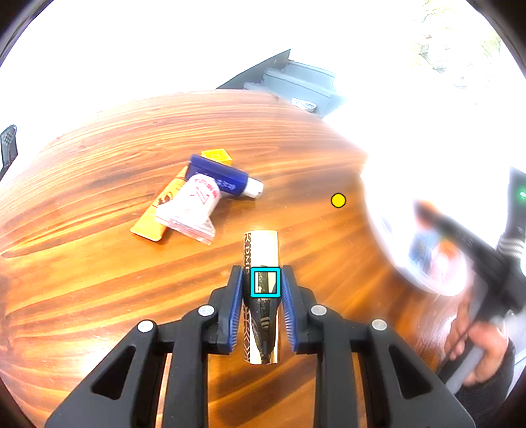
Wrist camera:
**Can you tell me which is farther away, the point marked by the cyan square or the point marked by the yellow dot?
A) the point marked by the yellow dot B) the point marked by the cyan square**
A

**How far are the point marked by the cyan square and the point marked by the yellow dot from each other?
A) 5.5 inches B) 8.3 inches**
B

